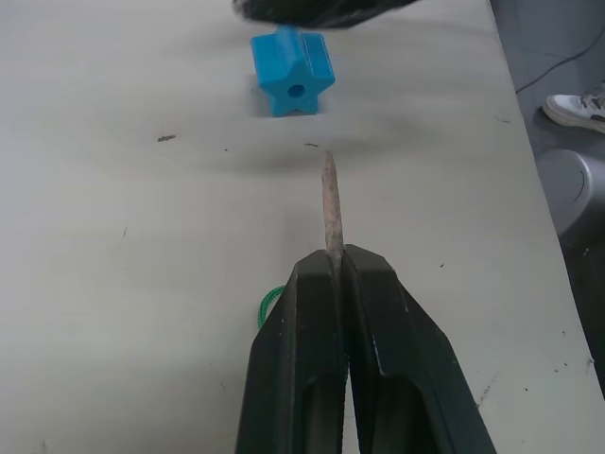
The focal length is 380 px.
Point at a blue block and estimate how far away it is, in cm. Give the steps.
Pixel: (291, 84)
Endpoints: (257, 82), (330, 61)
Size in the image = √((330 − 257)² + (82 − 61)²) = 76 px
Physical size ≈ 3.1 cm
Distance = focal length × physical size / size in the image = 380 × 3.1 / 76 = 15.5 cm
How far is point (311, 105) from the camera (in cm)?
15.8
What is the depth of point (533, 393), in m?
0.113
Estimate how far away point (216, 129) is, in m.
0.151
